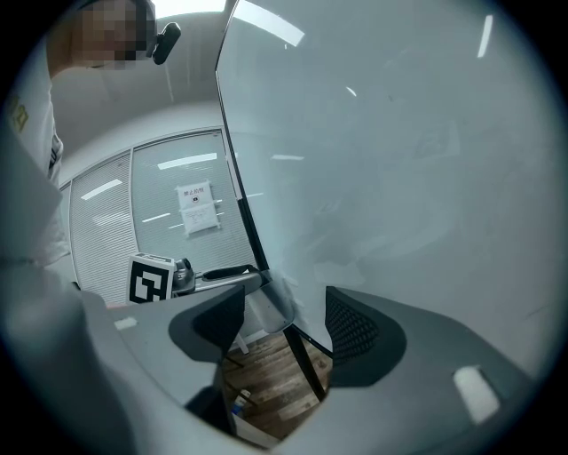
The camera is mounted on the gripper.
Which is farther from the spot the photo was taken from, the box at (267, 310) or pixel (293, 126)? It's the box at (267, 310).
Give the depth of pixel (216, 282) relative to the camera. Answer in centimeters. Looks like 16.3 cm.
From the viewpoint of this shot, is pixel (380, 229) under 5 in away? Yes
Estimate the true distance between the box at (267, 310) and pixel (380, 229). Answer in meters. About 0.204 m apart.
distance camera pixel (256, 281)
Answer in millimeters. It's about 186 mm away.
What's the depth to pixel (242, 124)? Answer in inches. Depth: 8.3 in.
